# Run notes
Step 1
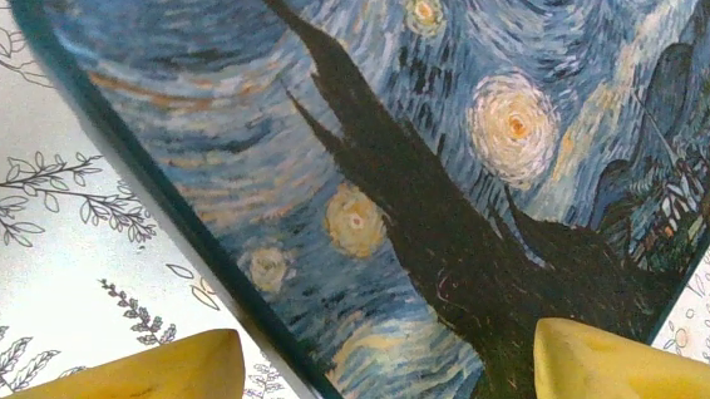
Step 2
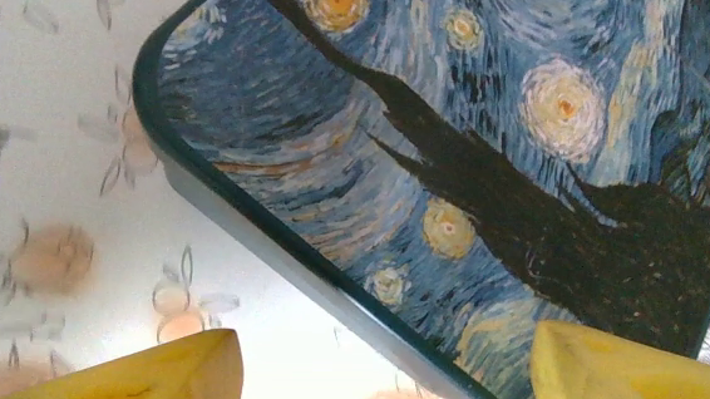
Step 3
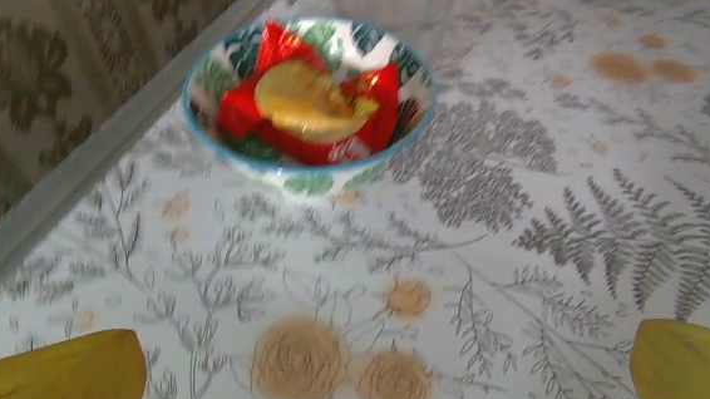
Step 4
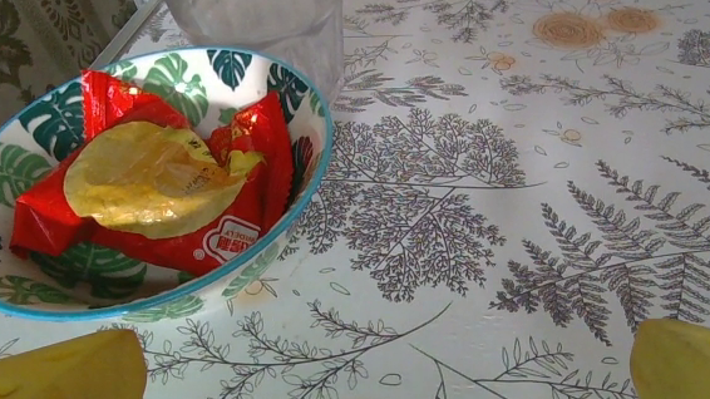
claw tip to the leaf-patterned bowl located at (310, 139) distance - 9.6 centimeters.
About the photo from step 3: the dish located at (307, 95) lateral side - Left.
